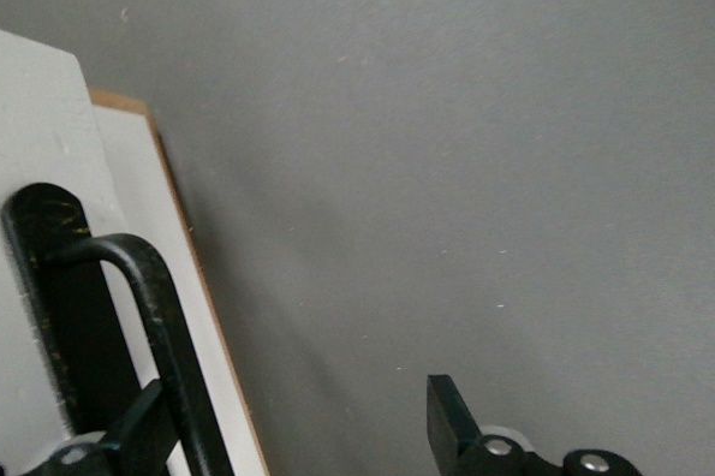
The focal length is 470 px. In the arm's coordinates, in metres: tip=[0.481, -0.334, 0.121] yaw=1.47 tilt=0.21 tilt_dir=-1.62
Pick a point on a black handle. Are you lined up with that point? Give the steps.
Black handle: pixel (156, 339)
Spot straight below the gripper: (362, 313)
Error right in the picture ≈ -0.030 m
Error up in the picture ≈ 0.037 m, after correcting for the viewing angle (in raw pixels, the point is below the landing spot)
Picture right, in the arm's axes = (cos(yaw), sin(yaw)) = (cos(1.47), sin(1.47)) = (0.101, 0.995)
Picture up, in the arm's axes = (-sin(yaw), cos(yaw)) = (-0.995, 0.101)
Move = error right · picture right + error up · picture up = -0.030 · (0.101, 0.995) + 0.037 · (-0.995, 0.101) = (-0.040, -0.026) m
New position = tip + move = (0.481, -0.334) + (-0.040, -0.026) = (0.441, -0.360) m
Distance to move = √((-0.040)² + (-0.026)²) = 0.048 m
Lined up (within 0.02 m)? 0.048 ≥ 0.02, so no
